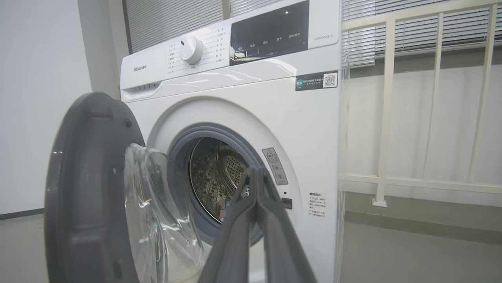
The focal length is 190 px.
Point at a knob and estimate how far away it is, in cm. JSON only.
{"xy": [191, 50], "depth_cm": 41.4}
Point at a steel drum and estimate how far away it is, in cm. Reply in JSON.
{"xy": [215, 177], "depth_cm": 87.7}
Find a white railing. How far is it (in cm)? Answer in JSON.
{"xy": [388, 117], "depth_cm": 101.6}
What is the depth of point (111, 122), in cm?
25.4
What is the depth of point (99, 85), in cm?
156.5
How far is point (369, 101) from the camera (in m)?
1.10
